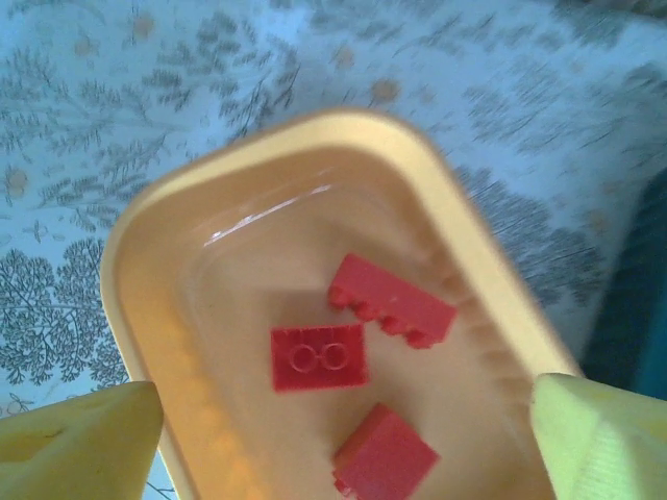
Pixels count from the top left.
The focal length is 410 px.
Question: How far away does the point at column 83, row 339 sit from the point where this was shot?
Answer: Roughly 0.222 m.

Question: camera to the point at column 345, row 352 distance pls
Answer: Roughly 0.198 m.

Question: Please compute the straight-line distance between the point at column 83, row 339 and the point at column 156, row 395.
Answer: Roughly 0.161 m.

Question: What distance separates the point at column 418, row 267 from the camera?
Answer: Roughly 0.239 m.

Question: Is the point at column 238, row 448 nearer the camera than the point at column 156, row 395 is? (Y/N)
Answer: N.

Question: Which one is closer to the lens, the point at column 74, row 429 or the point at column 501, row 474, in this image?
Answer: The point at column 74, row 429.

